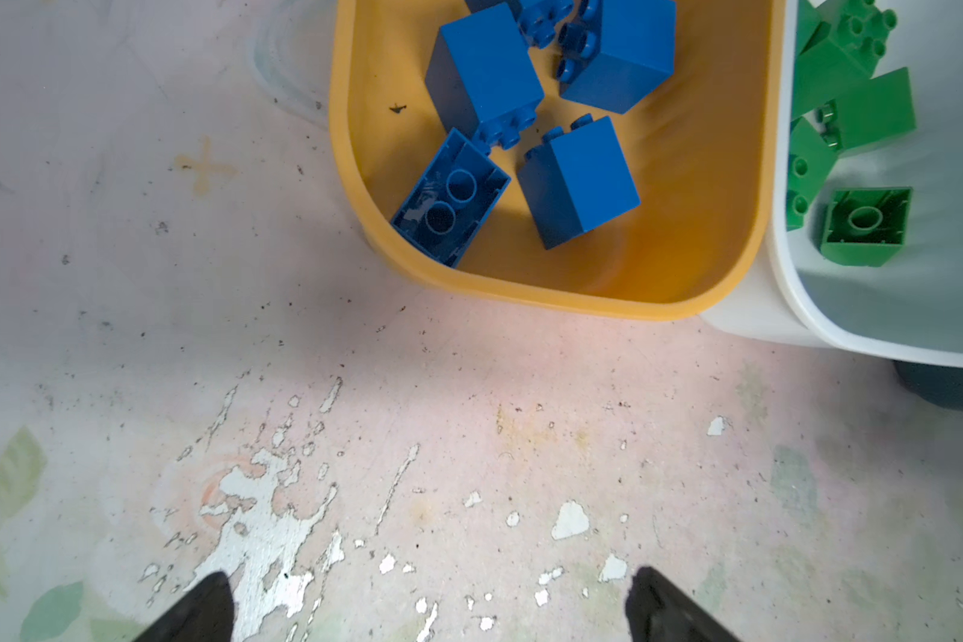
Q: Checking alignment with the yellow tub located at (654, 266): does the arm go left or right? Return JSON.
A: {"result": "right"}
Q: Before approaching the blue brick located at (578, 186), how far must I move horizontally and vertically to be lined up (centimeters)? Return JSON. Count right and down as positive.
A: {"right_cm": 6.6, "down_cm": -6.9}
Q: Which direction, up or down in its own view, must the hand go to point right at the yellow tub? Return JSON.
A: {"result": "up"}
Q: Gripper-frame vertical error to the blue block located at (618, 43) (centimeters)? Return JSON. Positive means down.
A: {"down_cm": -12.1}
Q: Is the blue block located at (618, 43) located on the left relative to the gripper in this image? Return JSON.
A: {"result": false}
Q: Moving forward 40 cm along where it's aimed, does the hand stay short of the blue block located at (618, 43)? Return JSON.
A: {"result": false}
